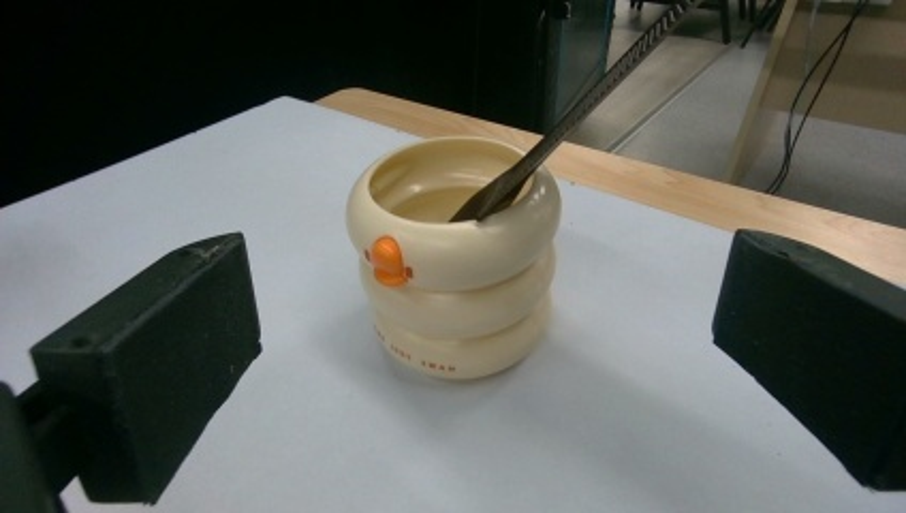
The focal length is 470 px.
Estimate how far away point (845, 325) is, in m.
0.067
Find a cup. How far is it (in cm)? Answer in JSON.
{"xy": [454, 266], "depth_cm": 19.2}
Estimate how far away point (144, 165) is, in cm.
46.2
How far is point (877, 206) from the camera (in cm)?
144.7
